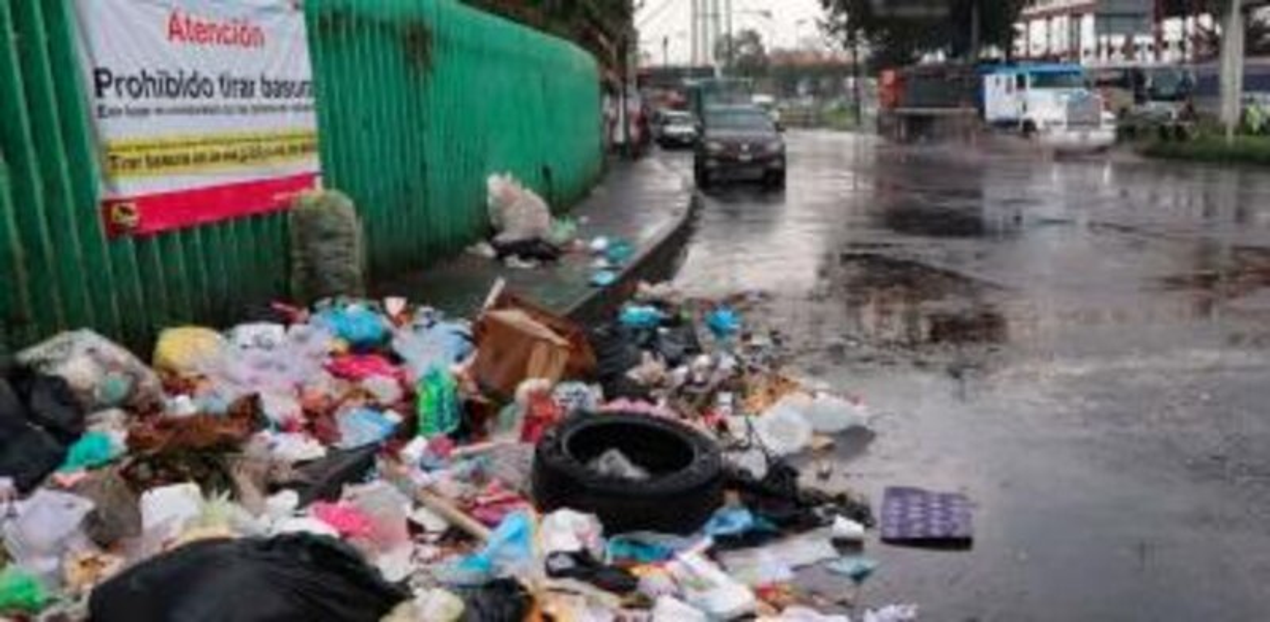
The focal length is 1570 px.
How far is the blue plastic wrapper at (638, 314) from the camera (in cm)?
1140.2
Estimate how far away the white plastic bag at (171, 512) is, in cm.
564.1
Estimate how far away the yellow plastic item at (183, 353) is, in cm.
796.1
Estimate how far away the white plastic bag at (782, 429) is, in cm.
793.0
